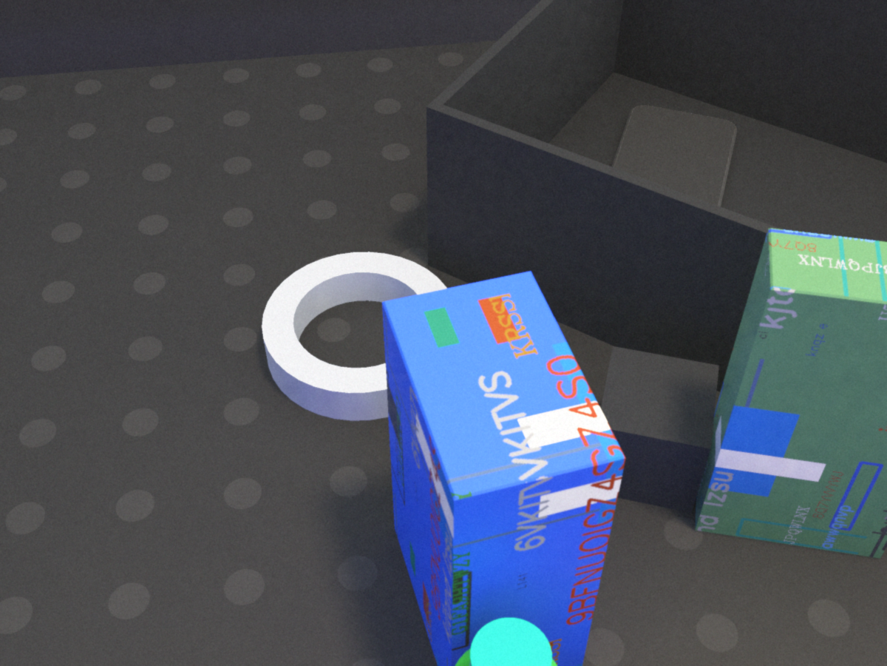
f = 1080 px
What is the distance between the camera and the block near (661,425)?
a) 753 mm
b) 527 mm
b) 527 mm
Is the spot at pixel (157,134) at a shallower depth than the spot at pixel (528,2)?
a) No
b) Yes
b) Yes
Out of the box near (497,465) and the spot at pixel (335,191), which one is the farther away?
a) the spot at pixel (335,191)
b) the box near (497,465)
a) the spot at pixel (335,191)
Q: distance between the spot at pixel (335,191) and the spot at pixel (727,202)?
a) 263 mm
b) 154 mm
a) 263 mm
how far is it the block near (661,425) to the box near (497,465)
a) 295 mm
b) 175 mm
b) 175 mm
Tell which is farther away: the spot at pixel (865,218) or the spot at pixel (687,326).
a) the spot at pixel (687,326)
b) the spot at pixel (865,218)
b) the spot at pixel (865,218)
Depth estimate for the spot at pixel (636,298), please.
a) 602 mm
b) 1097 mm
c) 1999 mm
a) 602 mm
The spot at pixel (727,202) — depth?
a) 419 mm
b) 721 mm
b) 721 mm
